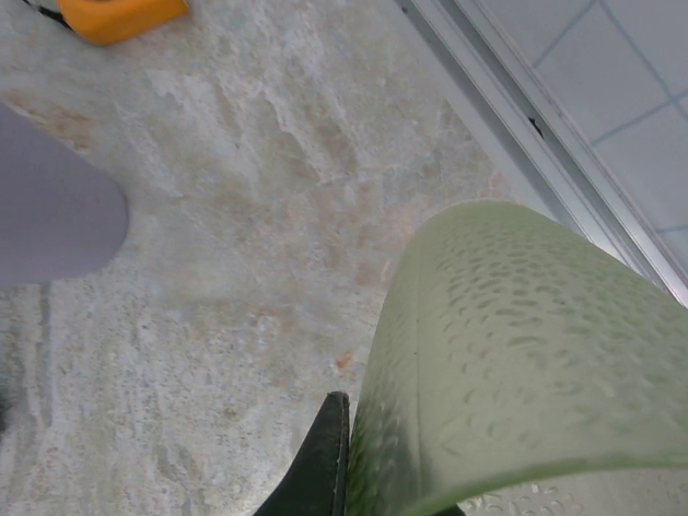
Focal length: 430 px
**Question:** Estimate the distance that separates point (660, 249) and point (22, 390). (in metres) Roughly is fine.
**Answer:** 0.38 m

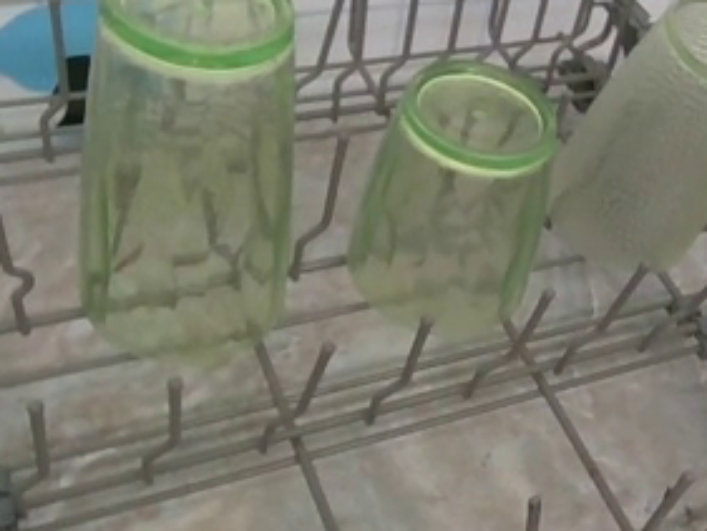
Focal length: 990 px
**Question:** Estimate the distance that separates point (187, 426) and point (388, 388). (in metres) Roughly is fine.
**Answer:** 0.09 m

